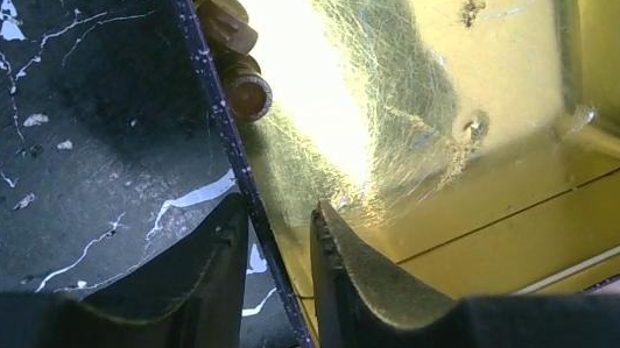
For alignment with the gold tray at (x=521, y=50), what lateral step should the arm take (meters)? right: 0.09
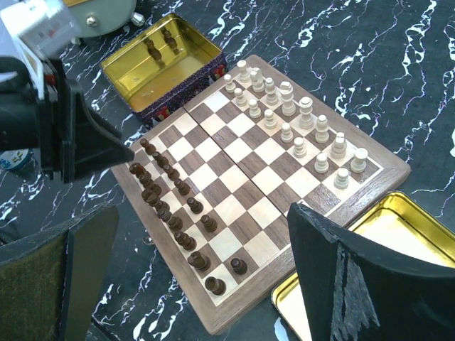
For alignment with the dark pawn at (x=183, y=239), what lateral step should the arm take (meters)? left: 0.03
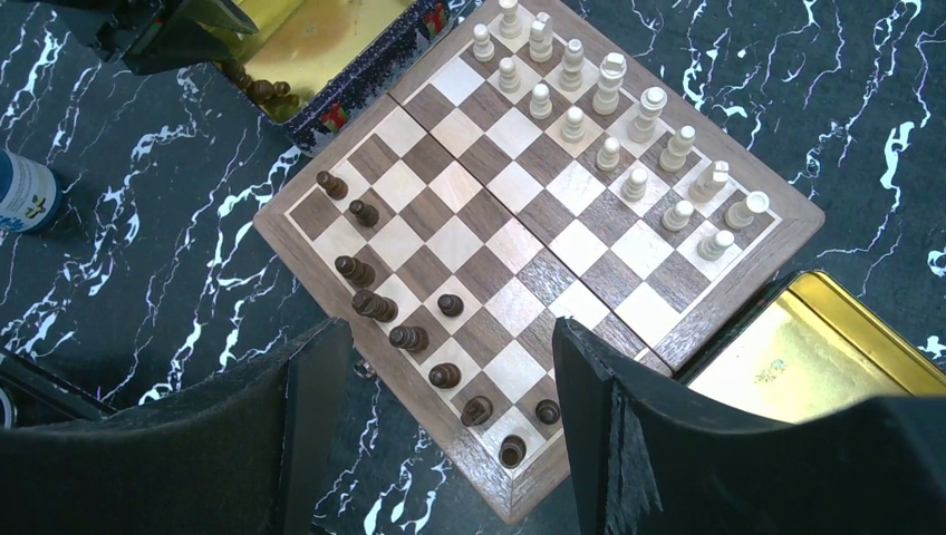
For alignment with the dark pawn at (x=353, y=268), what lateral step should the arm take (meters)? left: 0.07
